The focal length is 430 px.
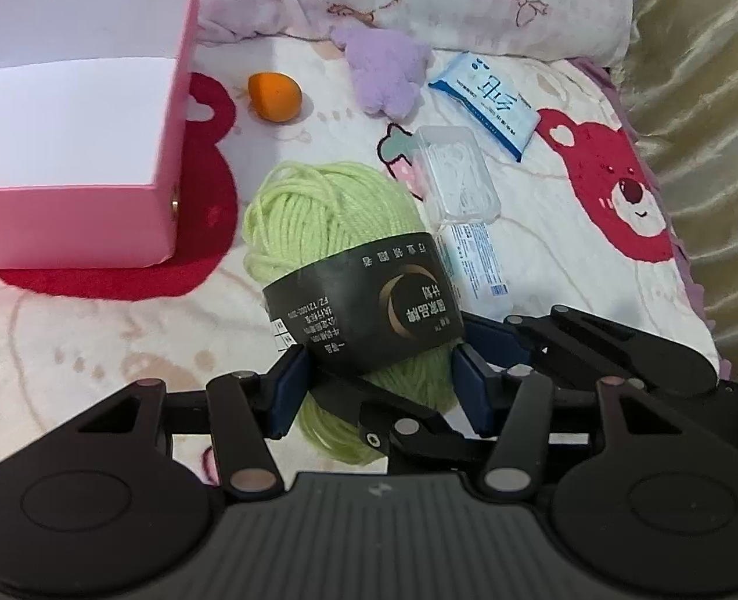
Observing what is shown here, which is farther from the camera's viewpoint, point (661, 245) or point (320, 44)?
point (661, 245)

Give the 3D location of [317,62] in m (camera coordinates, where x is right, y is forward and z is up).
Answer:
(-0.051, 0.371, 0.226)

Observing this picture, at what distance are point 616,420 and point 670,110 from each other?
3.158ft

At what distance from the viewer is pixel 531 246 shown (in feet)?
1.274

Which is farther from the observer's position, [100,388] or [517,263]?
[517,263]

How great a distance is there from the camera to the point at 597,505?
54 mm

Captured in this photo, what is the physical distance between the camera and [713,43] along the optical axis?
1.776 feet

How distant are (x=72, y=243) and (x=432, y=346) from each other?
20.6 centimetres

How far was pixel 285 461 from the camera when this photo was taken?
10.22 inches

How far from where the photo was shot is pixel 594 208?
43.4 centimetres

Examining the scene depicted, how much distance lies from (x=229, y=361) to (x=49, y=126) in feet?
0.800

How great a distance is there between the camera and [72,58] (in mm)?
278

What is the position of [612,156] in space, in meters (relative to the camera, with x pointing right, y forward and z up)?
(0.315, 0.477, 0.179)

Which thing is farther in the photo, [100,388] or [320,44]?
[320,44]

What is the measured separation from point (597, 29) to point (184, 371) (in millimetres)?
623

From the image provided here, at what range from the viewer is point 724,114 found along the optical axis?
57.3 cm

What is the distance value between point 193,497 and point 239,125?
33.1 cm

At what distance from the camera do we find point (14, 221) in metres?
0.171

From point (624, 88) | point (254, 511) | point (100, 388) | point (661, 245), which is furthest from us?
point (624, 88)

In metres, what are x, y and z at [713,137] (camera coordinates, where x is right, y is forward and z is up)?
(0.662, 0.596, 0.292)

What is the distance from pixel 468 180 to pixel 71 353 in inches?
13.18

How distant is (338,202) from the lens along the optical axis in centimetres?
15.8

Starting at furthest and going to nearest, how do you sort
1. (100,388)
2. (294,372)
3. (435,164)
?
(435,164) → (100,388) → (294,372)
